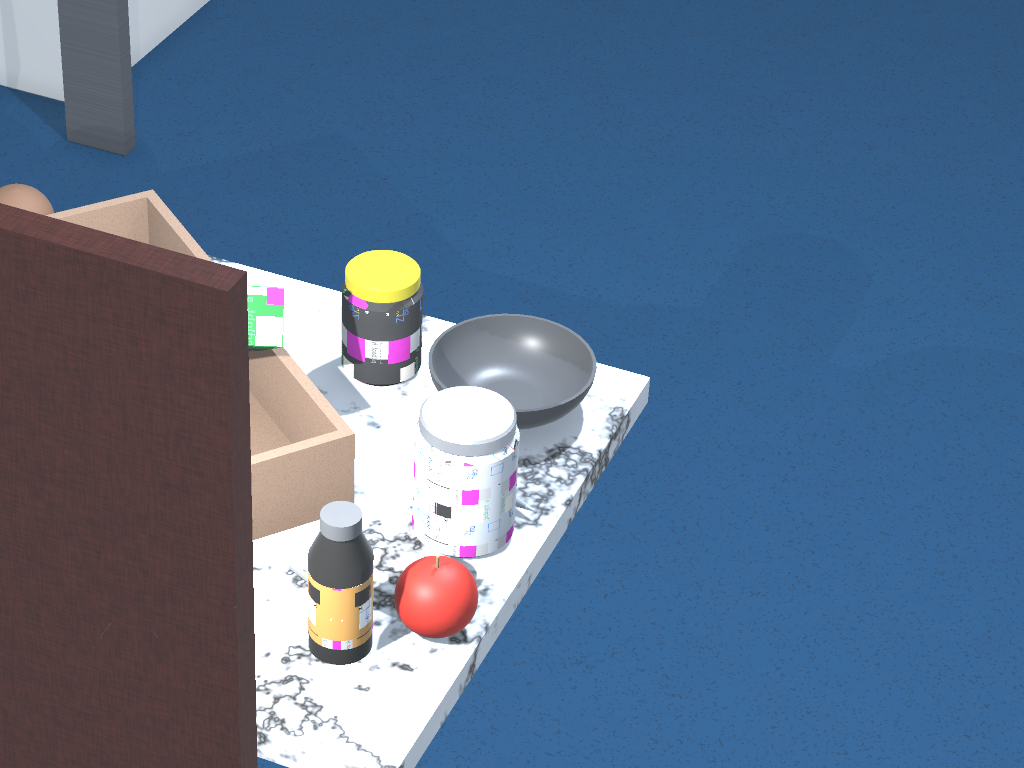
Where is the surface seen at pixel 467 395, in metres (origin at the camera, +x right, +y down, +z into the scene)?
(-0.034, 0.009, 1.862)

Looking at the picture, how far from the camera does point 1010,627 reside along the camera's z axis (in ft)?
10.155

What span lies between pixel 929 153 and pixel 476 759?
163.4cm

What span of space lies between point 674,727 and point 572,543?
358 mm

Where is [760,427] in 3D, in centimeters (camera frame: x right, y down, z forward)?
(35.0, 6.1, 341.6)

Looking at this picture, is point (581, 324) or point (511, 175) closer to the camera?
point (581, 324)

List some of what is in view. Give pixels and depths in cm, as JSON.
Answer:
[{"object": "bowl", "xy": [517, 364], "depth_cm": 208.1}]

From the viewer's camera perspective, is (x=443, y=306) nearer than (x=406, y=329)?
No

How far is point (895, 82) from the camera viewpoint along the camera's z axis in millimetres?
4253

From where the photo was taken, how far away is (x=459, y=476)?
6.000ft

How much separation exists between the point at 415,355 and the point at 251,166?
1927 mm

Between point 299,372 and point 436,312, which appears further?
point 436,312

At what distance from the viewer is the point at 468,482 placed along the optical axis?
72.13 inches

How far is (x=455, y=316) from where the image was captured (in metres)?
3.604

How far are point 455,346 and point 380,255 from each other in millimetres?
102

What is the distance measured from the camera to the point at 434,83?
4174mm

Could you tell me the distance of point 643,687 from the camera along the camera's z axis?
297.3cm

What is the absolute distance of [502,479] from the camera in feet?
6.052
